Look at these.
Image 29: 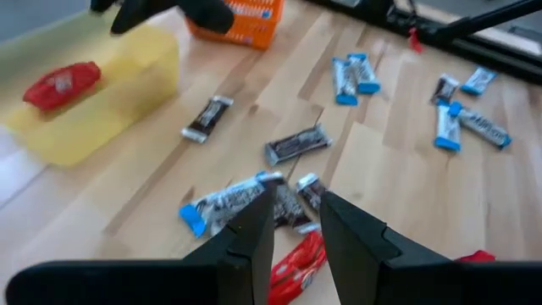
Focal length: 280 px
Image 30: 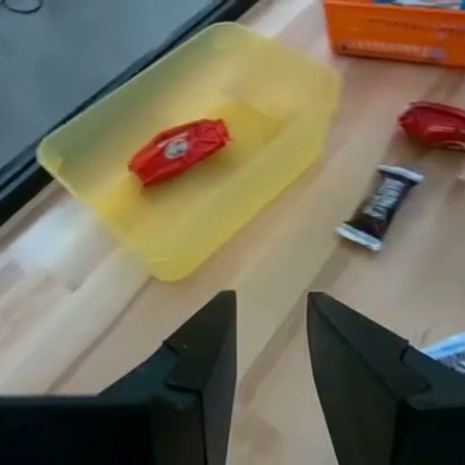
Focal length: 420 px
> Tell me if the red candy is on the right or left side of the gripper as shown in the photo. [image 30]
right
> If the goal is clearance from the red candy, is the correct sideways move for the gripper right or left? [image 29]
right
